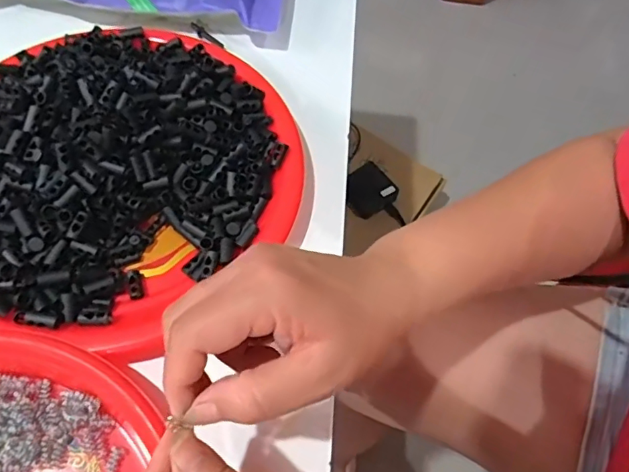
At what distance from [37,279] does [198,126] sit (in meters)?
0.142

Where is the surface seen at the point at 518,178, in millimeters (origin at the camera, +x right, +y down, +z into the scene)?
(130, -37, 320)

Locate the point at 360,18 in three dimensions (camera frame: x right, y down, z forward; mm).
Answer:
(128, -605, 1377)

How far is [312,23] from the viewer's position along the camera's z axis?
467mm

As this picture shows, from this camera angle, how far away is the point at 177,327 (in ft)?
0.693

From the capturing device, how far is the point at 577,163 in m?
0.322

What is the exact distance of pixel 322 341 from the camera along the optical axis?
8.46 inches

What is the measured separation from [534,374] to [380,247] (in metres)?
0.199

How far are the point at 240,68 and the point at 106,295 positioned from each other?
0.202 m

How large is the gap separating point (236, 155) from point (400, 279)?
17.3cm

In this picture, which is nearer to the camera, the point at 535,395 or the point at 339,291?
the point at 339,291

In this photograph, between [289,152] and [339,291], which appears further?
[289,152]

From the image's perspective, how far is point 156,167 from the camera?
348mm

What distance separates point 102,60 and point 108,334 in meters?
0.199

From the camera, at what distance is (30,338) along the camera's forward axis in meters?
0.294

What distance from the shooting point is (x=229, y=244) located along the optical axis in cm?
33.5

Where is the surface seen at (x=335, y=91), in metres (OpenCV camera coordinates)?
(0.019, -0.126, 0.433)

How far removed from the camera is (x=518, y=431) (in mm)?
394

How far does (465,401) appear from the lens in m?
0.386

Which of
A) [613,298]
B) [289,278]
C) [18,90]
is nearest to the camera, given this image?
[289,278]

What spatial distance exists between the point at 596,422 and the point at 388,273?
0.261m

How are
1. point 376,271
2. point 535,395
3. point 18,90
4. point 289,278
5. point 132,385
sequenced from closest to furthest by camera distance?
point 289,278 → point 376,271 → point 132,385 → point 18,90 → point 535,395
